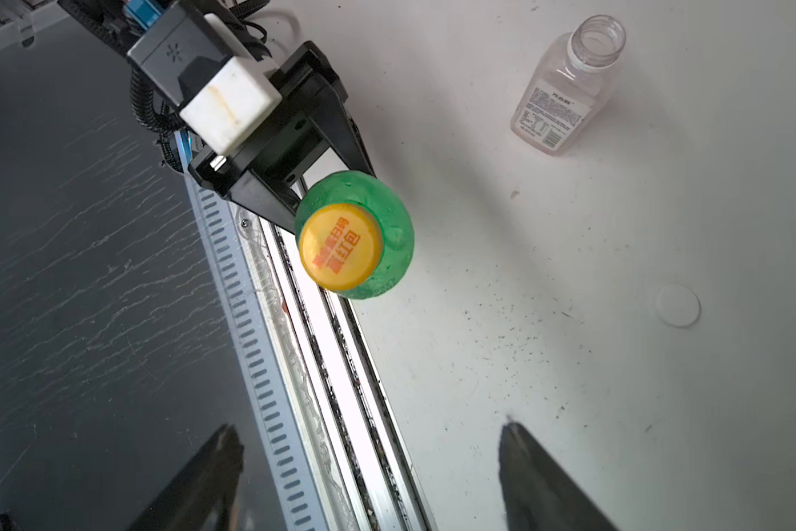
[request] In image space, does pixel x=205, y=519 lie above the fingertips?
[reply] No.
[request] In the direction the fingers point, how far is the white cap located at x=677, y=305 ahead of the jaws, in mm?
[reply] Roughly 254 mm.
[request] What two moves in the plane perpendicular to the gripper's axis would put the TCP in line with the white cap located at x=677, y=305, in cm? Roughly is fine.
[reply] It's 31 cm to the right and 15 cm down.
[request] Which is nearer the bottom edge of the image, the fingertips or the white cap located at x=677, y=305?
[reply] The fingertips are closer to the bottom edge than the white cap located at x=677, y=305.
